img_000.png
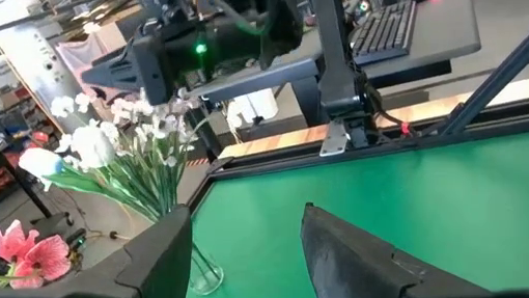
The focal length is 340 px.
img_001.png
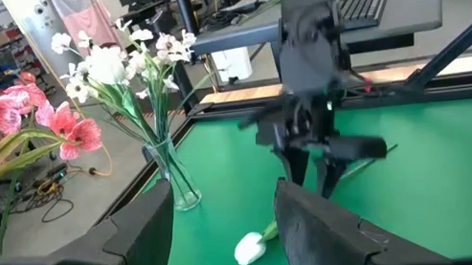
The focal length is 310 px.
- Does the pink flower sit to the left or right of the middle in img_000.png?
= left
